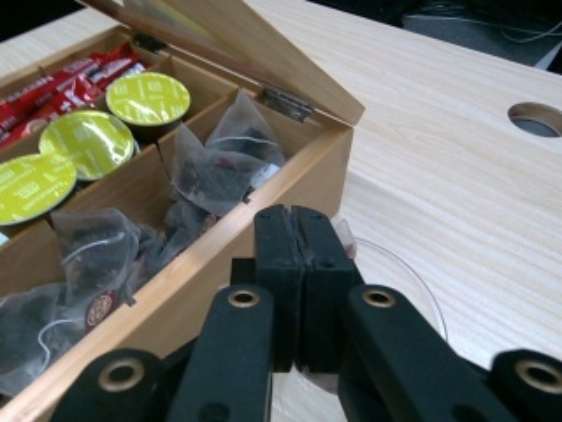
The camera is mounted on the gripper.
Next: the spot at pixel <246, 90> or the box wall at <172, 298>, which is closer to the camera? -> box wall at <172, 298>
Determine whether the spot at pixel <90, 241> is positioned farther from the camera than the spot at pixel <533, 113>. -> No
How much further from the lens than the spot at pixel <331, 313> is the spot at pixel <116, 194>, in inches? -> 5.0
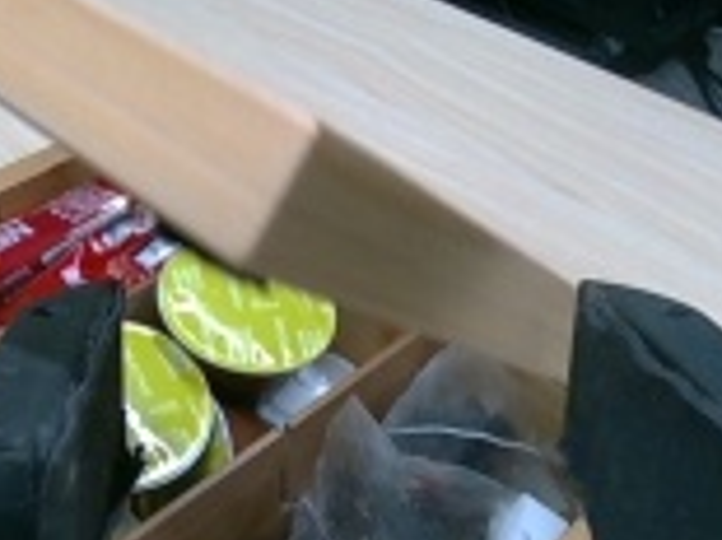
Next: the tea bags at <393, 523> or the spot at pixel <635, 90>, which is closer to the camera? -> tea bags at <393, 523>
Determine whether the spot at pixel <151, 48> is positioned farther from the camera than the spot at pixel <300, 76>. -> No
